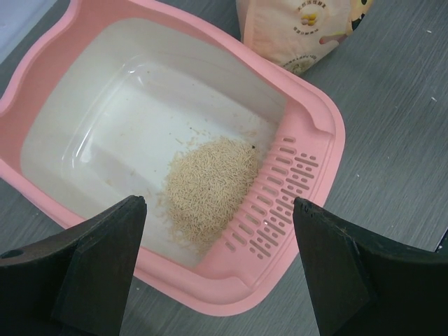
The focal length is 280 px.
Would cropping away the right half of the photo leave the part of the litter box at pixel <133, 82> in it? Yes.
If the robot kept only the left half of the image, would the part of the litter box at pixel <133, 82> still be visible? Yes.
